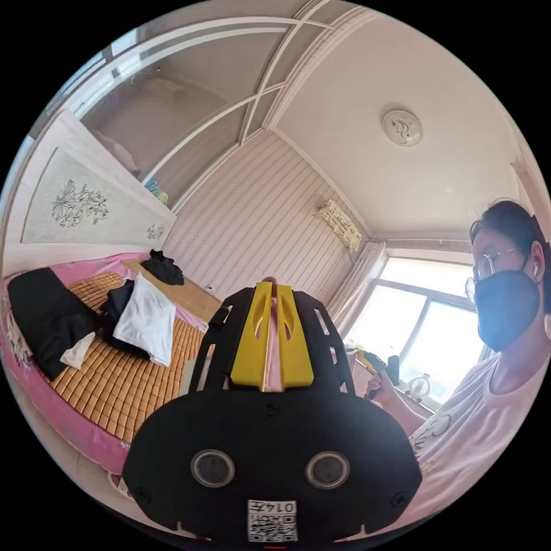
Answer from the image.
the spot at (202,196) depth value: 1.7 m
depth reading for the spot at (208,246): 1.9 m
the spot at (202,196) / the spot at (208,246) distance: 0.6 m
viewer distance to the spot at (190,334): 0.9 m
